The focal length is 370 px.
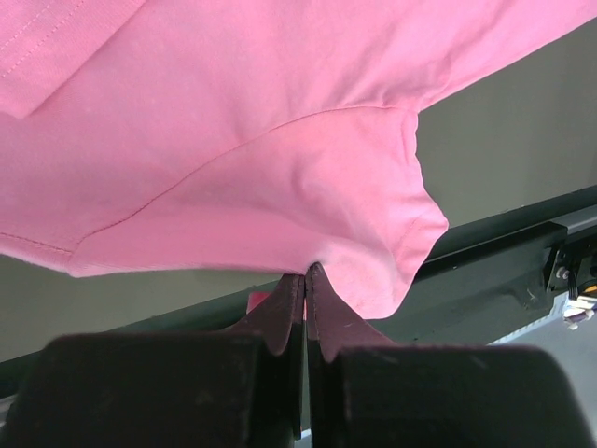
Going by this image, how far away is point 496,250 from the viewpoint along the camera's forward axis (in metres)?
0.336

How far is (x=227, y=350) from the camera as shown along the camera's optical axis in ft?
0.109

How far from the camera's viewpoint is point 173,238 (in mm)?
191

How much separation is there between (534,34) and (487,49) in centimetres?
4.3

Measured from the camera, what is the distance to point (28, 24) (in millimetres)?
140

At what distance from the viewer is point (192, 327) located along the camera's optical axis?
23.2 centimetres

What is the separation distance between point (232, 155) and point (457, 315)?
26.2 cm

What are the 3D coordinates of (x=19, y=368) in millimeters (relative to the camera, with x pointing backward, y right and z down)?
(-194, -153, 77)

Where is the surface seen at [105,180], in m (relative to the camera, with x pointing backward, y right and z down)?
(-0.173, -0.095, -0.021)

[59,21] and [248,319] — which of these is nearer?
[248,319]

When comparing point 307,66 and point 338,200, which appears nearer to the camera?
point 307,66

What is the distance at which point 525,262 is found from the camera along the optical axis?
35.7 cm

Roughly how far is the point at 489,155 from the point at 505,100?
0.041m

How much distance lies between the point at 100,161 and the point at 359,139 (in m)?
0.139

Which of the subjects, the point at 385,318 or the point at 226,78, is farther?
the point at 385,318

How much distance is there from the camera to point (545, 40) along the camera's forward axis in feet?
0.837

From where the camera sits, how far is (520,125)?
0.280 meters
